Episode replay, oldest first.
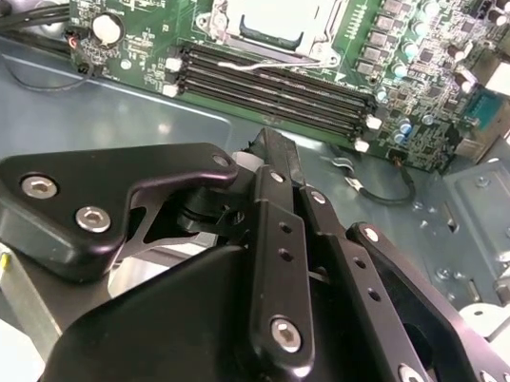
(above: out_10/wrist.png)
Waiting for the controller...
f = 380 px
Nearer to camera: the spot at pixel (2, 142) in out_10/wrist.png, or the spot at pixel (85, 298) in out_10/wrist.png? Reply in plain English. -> For the spot at pixel (2, 142) in out_10/wrist.png versus the spot at pixel (85, 298) in out_10/wrist.png, closer to the camera is the spot at pixel (85, 298) in out_10/wrist.png.
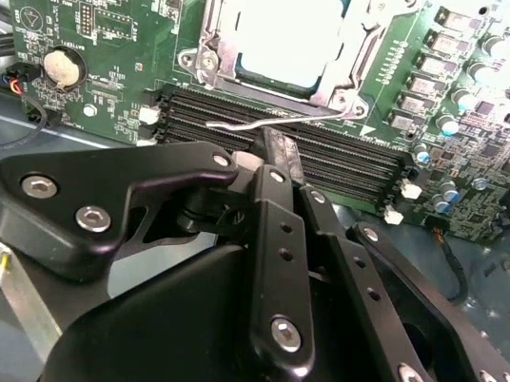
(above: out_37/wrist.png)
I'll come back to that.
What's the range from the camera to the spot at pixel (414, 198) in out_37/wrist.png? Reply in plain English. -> The spot at pixel (414, 198) in out_37/wrist.png is at a depth of 21.0 cm.
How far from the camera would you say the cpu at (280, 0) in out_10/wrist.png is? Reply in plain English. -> Along the camera's viewing axis, the cpu at (280, 0) in out_10/wrist.png is 23.6 cm out.
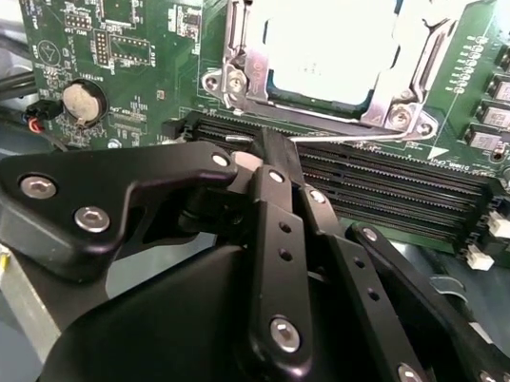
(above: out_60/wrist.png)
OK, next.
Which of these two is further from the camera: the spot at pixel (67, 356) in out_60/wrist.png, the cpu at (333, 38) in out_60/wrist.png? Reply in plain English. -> From the camera's viewpoint, the farther of the spot at pixel (67, 356) in out_60/wrist.png and the cpu at (333, 38) in out_60/wrist.png is the cpu at (333, 38) in out_60/wrist.png.
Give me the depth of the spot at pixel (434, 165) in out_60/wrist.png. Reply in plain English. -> The camera's distance to the spot at pixel (434, 165) in out_60/wrist.png comes out to 16.9 cm.
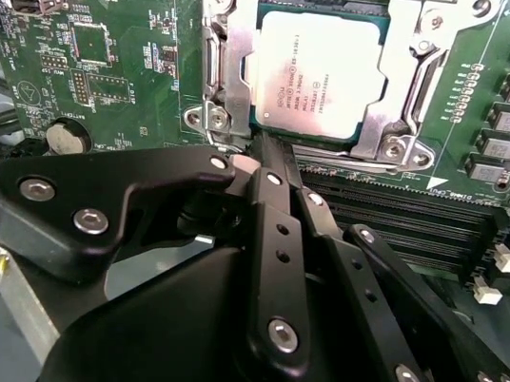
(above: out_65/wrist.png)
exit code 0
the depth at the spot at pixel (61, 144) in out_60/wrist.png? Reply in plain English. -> As far as I can tell, the spot at pixel (61, 144) in out_60/wrist.png is 19.3 cm from the camera.
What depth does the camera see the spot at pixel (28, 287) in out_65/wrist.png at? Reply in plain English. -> The estimated depth of the spot at pixel (28, 287) in out_65/wrist.png from the camera is 6.6 cm.
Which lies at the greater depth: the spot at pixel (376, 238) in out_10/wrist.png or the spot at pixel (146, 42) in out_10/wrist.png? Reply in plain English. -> Comparing the spot at pixel (146, 42) in out_10/wrist.png and the spot at pixel (376, 238) in out_10/wrist.png, the more distant object is the spot at pixel (146, 42) in out_10/wrist.png.
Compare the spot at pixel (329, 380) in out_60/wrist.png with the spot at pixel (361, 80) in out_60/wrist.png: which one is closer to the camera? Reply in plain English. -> Between the spot at pixel (329, 380) in out_60/wrist.png and the spot at pixel (361, 80) in out_60/wrist.png, the lens is nearest to the spot at pixel (329, 380) in out_60/wrist.png.
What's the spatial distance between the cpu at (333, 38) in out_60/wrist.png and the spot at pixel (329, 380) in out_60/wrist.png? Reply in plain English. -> In the real scene, the cpu at (333, 38) in out_60/wrist.png and the spot at pixel (329, 380) in out_60/wrist.png are separated by 11.8 cm, point to point.
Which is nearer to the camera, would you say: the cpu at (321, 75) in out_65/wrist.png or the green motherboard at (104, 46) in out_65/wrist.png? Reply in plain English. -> In the depth comparison of the cpu at (321, 75) in out_65/wrist.png and the green motherboard at (104, 46) in out_65/wrist.png, the closer one is the cpu.
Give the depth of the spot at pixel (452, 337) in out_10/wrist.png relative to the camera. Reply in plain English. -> The spot at pixel (452, 337) in out_10/wrist.png appears at a camera distance of 9.3 cm.
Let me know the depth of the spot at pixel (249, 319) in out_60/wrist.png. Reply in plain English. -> The spot at pixel (249, 319) in out_60/wrist.png is at a depth of 6.6 cm.
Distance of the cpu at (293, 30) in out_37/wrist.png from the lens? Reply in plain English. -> Measured from the camera, the cpu at (293, 30) in out_37/wrist.png is 17.3 cm away.
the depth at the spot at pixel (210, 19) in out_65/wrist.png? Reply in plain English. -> The depth at the spot at pixel (210, 19) in out_65/wrist.png is 13.1 cm.
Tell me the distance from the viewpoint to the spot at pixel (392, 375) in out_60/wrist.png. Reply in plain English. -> The distance between the lens and the spot at pixel (392, 375) in out_60/wrist.png is 6.8 cm.
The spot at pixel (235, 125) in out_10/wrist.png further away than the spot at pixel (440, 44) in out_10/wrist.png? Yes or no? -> yes
